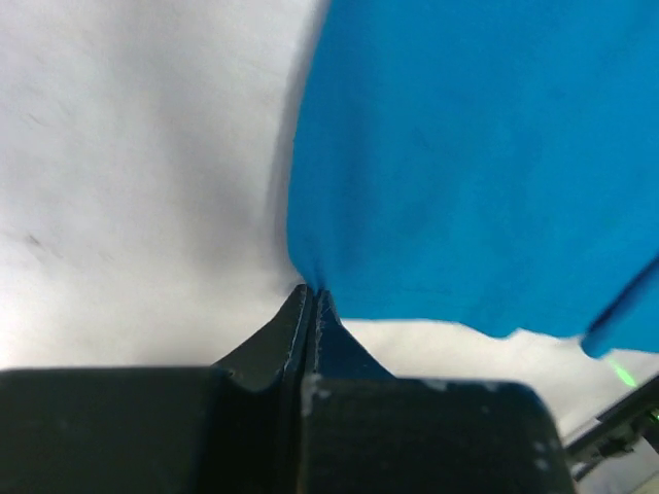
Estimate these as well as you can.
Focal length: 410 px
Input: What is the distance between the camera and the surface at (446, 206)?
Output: Roughly 6.2 in.
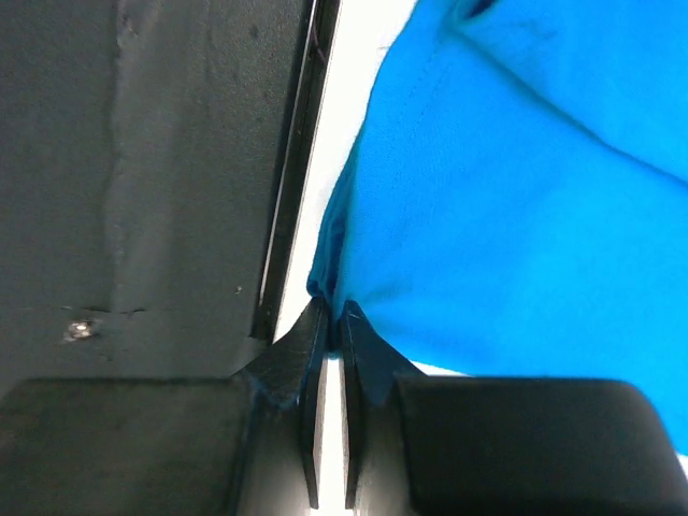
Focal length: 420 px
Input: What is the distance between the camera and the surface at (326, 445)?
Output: Roughly 8.6 in.
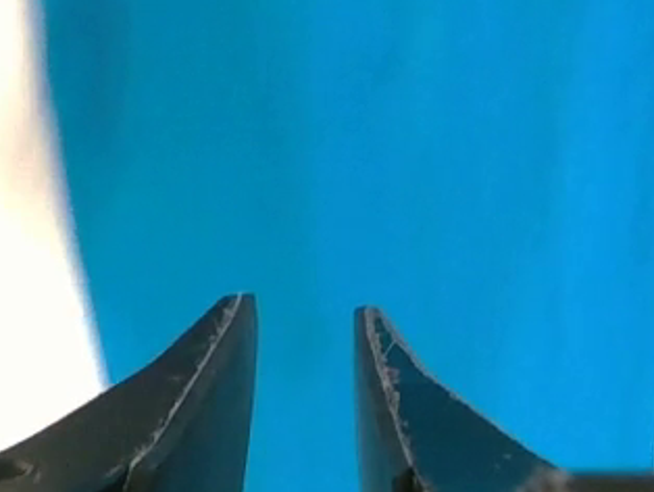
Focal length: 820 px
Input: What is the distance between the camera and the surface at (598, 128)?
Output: Roughly 11.6 in.
